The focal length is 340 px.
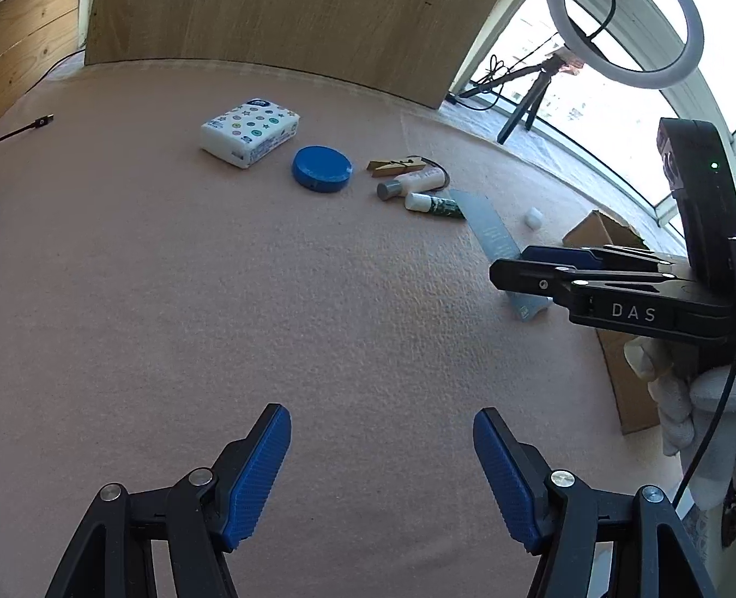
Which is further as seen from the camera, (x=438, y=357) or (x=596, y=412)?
(x=596, y=412)

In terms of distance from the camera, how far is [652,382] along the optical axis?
144 millimetres

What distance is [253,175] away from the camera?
244 millimetres

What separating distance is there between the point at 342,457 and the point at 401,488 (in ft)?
0.127

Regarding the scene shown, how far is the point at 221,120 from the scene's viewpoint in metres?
0.225

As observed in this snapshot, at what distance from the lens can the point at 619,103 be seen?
0.529 meters

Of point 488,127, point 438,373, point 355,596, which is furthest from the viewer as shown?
point 488,127

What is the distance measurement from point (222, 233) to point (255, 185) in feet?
0.176

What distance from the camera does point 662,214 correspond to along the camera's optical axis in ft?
2.574

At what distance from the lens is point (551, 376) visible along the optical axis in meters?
0.251

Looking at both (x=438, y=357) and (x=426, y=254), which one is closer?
(x=438, y=357)

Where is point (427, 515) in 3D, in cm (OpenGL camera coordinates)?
(3.4, -12.4, -16.3)

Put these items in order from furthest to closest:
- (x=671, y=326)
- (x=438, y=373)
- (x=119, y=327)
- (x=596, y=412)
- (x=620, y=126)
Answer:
1. (x=620, y=126)
2. (x=596, y=412)
3. (x=438, y=373)
4. (x=119, y=327)
5. (x=671, y=326)

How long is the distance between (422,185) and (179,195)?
8.02 inches

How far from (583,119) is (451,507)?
832mm

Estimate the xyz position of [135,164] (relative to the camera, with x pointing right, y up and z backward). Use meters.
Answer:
(-0.191, 0.113, -0.211)

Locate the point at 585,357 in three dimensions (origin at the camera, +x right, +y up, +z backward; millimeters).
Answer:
(218, -56, -282)

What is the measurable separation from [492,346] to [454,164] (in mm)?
226

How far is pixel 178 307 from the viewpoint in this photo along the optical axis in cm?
17.4

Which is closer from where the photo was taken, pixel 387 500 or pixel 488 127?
pixel 387 500

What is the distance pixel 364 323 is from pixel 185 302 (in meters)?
0.112

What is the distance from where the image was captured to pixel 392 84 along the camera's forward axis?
1.320 feet

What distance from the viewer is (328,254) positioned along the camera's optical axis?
0.230m
